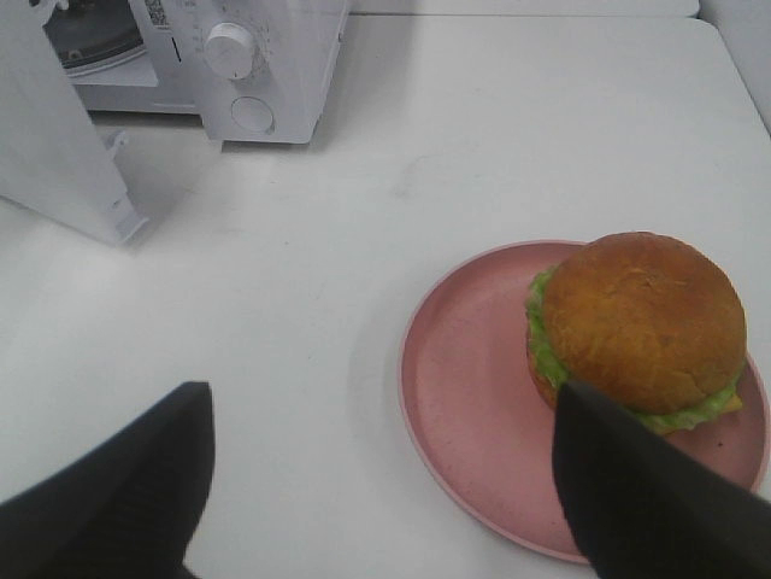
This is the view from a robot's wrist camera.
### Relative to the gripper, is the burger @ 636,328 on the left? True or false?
false

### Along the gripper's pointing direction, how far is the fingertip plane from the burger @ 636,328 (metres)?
0.172 metres

